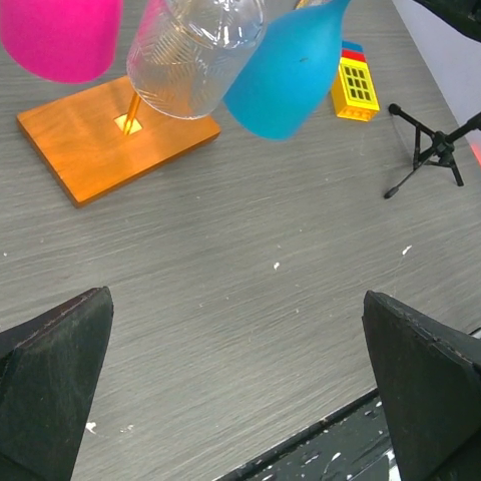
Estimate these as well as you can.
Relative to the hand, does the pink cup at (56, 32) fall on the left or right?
left
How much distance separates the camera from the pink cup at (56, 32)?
11.0 in
